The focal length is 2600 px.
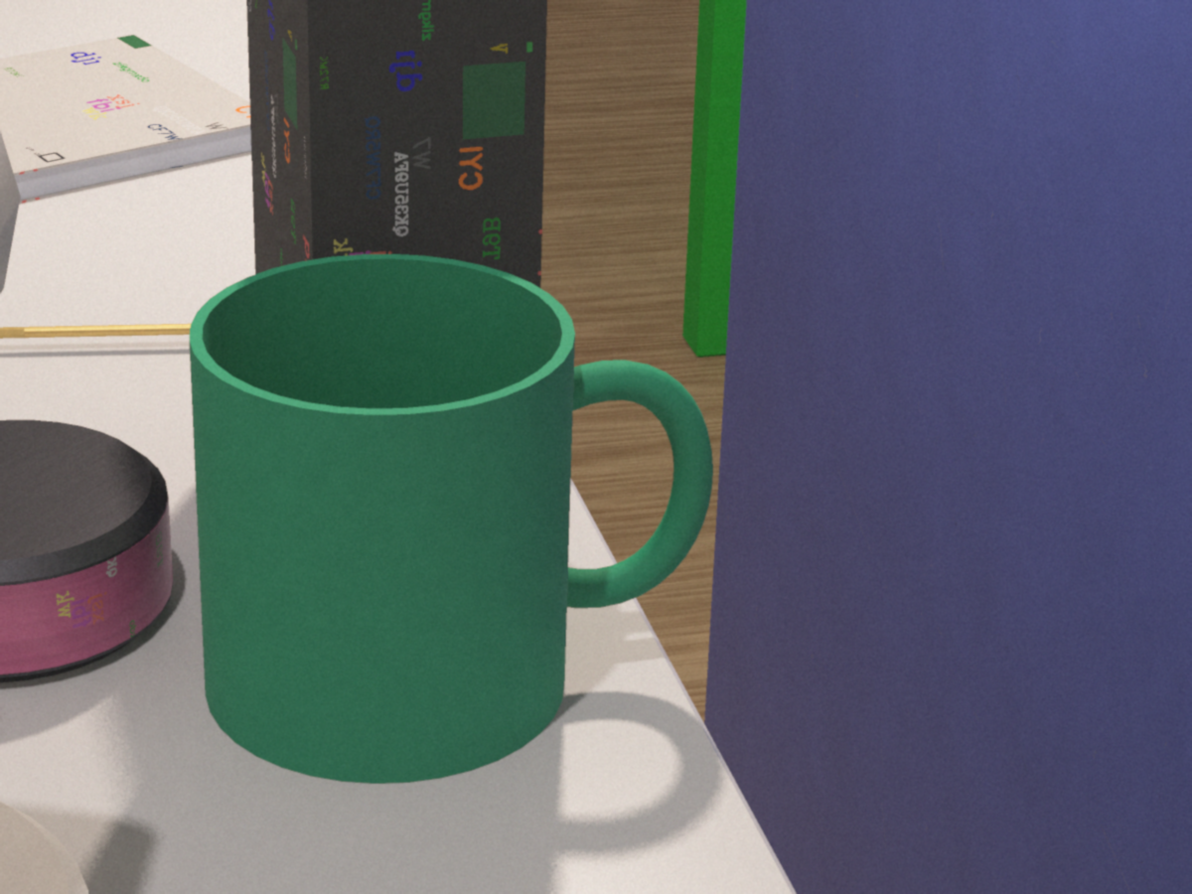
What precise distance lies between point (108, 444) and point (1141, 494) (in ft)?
1.550

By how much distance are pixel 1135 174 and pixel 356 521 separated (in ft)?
1.646

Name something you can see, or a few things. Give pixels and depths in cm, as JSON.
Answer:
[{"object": "mug", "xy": [402, 520], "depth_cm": 58.4}]

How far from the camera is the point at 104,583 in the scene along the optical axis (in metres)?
0.647

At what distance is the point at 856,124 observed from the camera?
1.284 metres

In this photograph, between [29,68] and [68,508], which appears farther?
[29,68]

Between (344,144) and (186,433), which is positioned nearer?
(344,144)

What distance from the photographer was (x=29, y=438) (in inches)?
27.22

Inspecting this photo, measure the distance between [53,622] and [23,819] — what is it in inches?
4.29

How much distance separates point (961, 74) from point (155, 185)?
15.21 inches

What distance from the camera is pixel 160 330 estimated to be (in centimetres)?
82.1

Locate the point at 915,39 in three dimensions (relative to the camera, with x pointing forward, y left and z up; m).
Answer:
(1.199, -0.147, 0.188)

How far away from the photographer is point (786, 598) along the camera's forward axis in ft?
4.799

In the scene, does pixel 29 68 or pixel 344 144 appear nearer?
pixel 344 144

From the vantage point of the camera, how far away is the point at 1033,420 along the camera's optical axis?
1.109 meters

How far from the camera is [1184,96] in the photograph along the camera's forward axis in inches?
37.44

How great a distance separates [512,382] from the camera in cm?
65.0

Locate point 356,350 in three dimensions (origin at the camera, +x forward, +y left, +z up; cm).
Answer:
(65.8, 6.1, 2.4)
